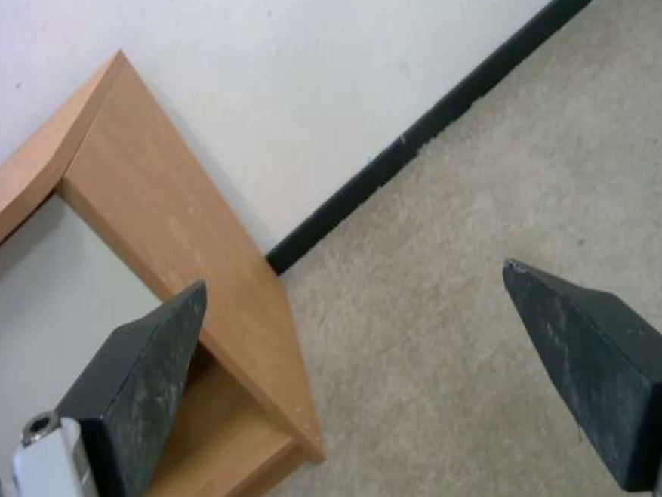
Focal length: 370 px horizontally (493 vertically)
How much is the distance from the spot at pixel (165, 96) to the spot at pixel (130, 403), in cm? Round it.
About 64 cm, straight-line.
Give the depth of the spot at pixel (600, 392) relative to the camera. [cm] Round it.
That's 9 cm.
How far back from the lens is the spot at pixel (165, 96), in cm? Round it.
63 cm from the camera.
I'm trying to tell which is farther from the camera, the spot at pixel (284, 103) or the spot at pixel (524, 492).
The spot at pixel (284, 103) lies farther out.
Please determine how far apart the spot at pixel (426, 50) and the spot at pixel (274, 245) are. [cm] Round it.
I'd say 46 cm.
In terms of distance from the camera, does the spot at pixel (130, 403) exceed the spot at pixel (426, 50)?
No
Kindly provide the distance between the spot at pixel (600, 392) and the spot at pixel (524, 492). [cm] Round it.
41 cm or so.
